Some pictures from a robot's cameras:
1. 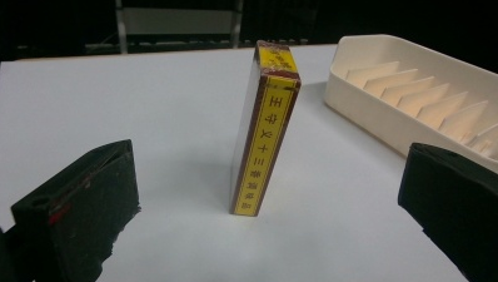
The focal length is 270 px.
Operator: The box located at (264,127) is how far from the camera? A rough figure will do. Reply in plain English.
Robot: It's about 7 inches away.
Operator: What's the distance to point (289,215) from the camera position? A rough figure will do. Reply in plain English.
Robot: Somewhere near 9 inches.
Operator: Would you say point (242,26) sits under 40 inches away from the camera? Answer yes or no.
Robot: No
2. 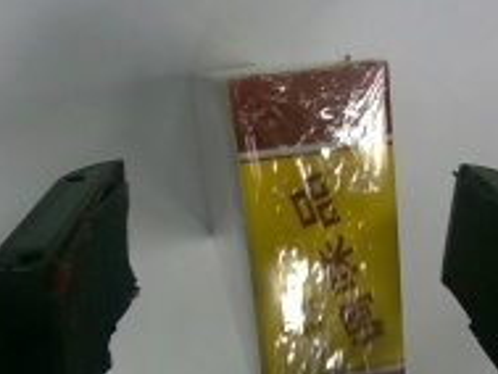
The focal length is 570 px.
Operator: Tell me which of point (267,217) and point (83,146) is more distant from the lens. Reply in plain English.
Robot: It would be point (83,146).
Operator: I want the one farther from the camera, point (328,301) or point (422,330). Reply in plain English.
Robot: Point (422,330).
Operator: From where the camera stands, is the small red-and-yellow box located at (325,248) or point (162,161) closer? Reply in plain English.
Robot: Pretty sure it's the small red-and-yellow box located at (325,248).
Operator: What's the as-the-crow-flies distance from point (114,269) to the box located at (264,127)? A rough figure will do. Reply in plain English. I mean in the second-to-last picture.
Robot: Around 5 inches.
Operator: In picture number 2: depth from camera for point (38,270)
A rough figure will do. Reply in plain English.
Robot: Maybe 3 inches.
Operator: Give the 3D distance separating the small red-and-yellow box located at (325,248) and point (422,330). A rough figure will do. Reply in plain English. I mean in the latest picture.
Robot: ~6 inches
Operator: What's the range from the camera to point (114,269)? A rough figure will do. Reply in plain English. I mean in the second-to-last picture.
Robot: It's about 7 inches away.
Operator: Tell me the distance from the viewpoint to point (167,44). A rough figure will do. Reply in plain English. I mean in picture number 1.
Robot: Maybe 85 inches.
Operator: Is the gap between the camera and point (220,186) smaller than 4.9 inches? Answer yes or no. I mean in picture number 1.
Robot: No
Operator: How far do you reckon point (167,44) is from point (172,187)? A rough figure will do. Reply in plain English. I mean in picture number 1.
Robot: Close to 85 inches.
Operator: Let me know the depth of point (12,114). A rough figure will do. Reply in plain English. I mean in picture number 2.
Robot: 8 inches from the camera.
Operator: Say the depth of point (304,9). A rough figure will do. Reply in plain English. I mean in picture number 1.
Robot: The camera is 92 inches from point (304,9).
